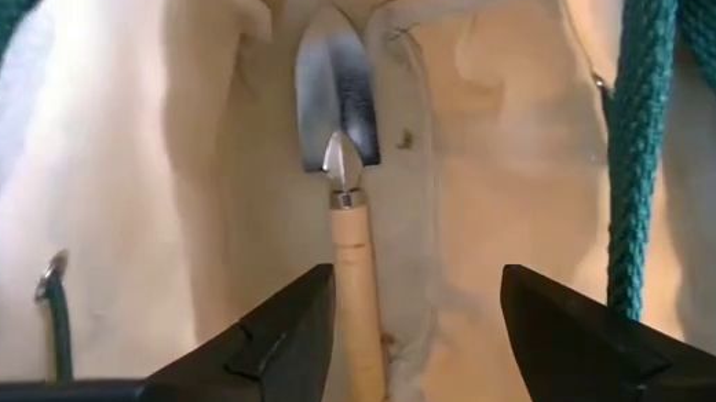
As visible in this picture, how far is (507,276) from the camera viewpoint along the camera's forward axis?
0.330ft

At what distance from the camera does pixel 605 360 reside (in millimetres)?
64

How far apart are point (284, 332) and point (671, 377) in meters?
0.054

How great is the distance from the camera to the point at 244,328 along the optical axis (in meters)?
0.074

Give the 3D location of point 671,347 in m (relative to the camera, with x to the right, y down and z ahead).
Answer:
(0.046, 0.022, 0.062)

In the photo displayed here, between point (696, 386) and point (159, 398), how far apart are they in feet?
0.184

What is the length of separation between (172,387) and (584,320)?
0.064 metres

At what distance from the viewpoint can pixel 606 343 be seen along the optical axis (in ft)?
0.212

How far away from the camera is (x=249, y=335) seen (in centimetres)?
7.0

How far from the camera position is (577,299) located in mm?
81

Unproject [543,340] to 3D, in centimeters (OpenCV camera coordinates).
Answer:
(3.5, 2.7, 8.3)

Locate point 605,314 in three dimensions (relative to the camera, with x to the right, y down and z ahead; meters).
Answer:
(0.043, 0.020, 0.074)

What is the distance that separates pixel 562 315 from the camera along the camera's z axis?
0.076m

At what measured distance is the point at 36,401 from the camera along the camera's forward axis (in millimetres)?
36

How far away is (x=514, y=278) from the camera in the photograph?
3.81 inches
